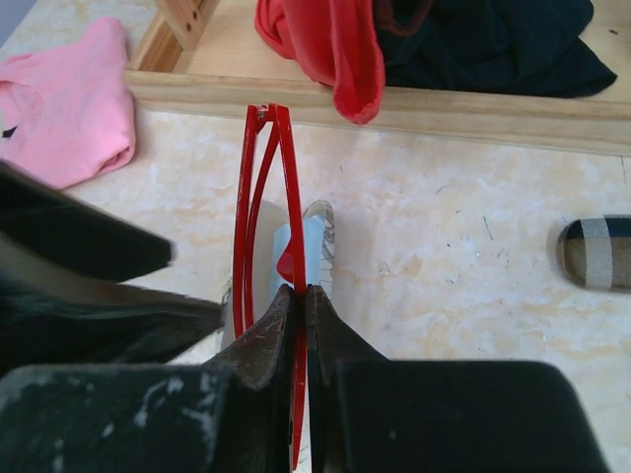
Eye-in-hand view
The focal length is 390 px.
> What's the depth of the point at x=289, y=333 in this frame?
96 millimetres
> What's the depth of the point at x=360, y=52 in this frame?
238 millimetres
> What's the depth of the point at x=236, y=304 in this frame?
148 millimetres
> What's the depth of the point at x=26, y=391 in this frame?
33 millimetres
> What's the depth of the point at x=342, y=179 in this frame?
396 millimetres
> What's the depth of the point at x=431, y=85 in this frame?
362 millimetres
